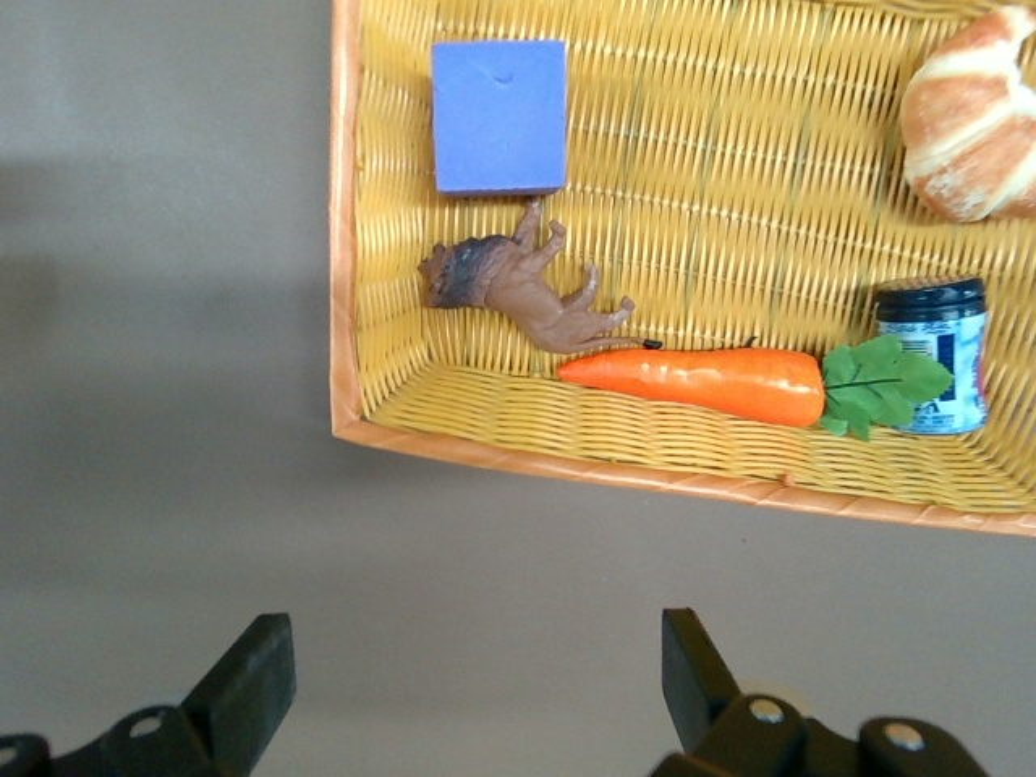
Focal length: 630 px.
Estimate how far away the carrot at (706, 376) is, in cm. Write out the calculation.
Real size ≈ 13.1 cm
Edge pixels: (580, 358), (825, 393)
Size in the image = √((825 − 580)² + (393 − 358)²) = 247 px
Distance from the camera = focal length × real size / size in the image = 630 × 13.1 / 247 = 33.4 cm
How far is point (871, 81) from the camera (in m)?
0.324
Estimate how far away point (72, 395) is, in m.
0.382
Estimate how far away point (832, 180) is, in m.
0.338
